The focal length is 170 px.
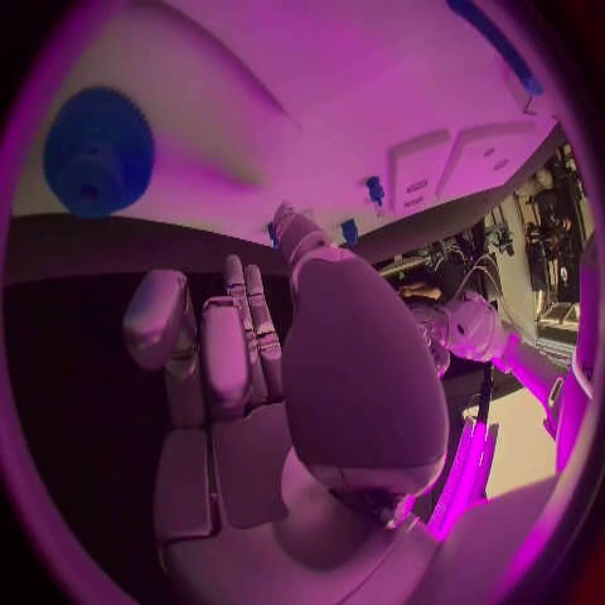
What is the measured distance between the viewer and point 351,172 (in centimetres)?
12.1

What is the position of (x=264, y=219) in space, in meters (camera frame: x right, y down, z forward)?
(-0.034, -0.065, 0.158)

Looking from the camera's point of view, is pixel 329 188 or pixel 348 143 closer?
pixel 348 143

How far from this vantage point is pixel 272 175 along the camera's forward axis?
0.107 meters

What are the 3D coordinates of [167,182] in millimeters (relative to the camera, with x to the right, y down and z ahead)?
(-81, -60, 76)

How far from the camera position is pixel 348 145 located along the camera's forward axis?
0.093 meters

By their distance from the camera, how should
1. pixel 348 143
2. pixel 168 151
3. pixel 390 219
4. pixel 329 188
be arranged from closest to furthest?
1. pixel 168 151
2. pixel 348 143
3. pixel 329 188
4. pixel 390 219

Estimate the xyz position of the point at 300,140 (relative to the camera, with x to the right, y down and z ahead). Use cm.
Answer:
(0.1, -7.7, 8.4)

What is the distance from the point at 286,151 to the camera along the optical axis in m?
0.089

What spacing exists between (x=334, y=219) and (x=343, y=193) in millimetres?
50

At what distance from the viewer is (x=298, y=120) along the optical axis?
6.9 cm

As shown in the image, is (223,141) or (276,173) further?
(276,173)

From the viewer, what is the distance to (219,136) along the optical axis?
6.6 cm

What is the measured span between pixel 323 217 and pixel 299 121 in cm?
12.0

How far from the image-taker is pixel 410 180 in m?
0.126

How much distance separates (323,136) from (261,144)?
37 millimetres

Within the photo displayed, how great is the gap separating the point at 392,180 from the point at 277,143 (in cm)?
11.5

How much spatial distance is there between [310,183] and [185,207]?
9.9 centimetres

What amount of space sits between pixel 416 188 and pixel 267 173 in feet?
0.508

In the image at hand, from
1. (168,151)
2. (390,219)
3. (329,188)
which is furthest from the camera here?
(390,219)

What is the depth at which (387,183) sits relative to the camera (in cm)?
14.1

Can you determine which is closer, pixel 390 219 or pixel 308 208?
pixel 308 208

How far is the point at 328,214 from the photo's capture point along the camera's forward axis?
0.602 feet
